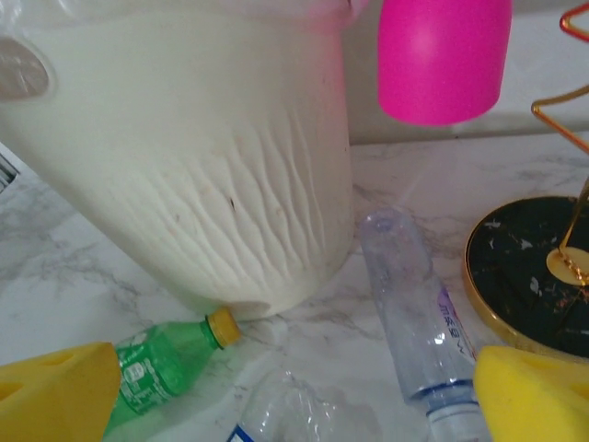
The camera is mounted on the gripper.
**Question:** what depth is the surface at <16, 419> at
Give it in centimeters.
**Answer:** 6.1 centimeters.

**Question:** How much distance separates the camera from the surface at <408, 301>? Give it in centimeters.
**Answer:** 25.8 centimeters.

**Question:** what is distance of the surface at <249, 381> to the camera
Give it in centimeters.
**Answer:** 29.9 centimeters.

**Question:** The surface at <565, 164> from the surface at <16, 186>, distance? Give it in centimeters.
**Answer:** 80.5 centimeters.

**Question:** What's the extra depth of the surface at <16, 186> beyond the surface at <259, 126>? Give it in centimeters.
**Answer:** 43.1 centimeters.

